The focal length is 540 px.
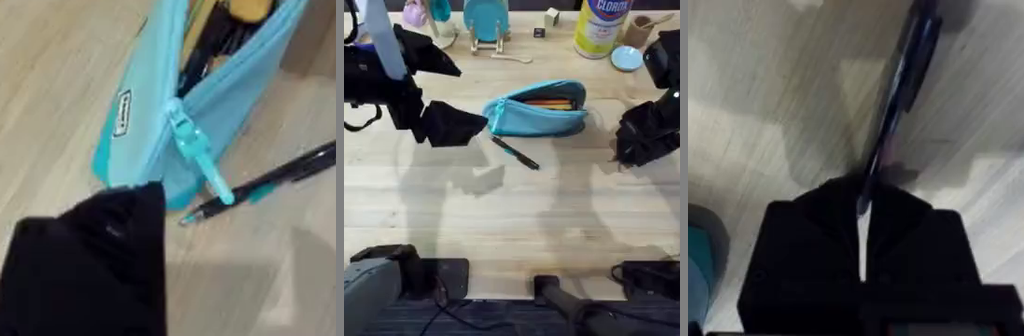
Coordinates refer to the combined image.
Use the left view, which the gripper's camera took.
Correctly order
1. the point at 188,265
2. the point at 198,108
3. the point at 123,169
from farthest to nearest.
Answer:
the point at 188,265, the point at 123,169, the point at 198,108

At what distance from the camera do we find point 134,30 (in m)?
0.441

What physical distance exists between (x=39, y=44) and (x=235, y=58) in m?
0.181

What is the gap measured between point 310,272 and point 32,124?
235 millimetres

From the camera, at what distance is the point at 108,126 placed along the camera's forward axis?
1.307ft

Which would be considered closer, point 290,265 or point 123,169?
point 123,169

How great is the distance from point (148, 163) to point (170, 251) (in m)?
0.090

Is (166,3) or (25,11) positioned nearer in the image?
(166,3)

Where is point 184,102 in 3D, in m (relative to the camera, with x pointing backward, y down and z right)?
(-0.324, -0.039, 0.010)

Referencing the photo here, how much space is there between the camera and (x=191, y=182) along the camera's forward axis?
37.4cm

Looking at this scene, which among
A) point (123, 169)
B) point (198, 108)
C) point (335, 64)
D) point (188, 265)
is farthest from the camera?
point (335, 64)

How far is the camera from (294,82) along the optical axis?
432 mm

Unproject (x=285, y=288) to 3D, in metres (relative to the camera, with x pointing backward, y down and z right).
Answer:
(-0.390, 0.086, 0.084)

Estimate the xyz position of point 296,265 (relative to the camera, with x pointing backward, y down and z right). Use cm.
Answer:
(-39.4, 7.0, 9.3)

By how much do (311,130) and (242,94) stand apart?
88 millimetres

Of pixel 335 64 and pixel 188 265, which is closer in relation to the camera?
pixel 188 265

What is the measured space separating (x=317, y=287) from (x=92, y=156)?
0.627ft

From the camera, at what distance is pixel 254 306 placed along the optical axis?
15.21 inches

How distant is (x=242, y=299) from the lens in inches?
15.25

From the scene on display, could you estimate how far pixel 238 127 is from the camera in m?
0.385

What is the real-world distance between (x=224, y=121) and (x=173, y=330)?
0.149 m

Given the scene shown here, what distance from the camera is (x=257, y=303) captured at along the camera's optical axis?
1.270 ft

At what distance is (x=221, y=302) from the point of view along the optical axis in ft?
1.269
